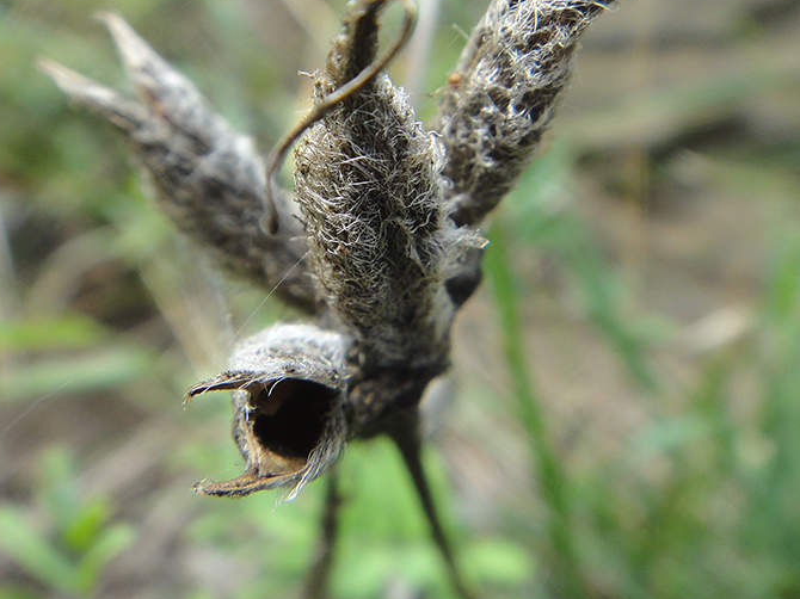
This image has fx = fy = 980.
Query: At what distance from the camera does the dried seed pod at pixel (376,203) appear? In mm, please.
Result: about 36 millimetres
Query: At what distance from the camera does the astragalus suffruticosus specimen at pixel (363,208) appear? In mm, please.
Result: about 36 millimetres
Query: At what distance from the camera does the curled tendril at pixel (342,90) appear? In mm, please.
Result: about 32 millimetres
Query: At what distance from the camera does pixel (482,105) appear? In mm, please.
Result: about 39 millimetres
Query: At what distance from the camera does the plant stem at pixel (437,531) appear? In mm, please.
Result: about 53 millimetres
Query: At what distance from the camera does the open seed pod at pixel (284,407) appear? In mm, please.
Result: about 38 millimetres
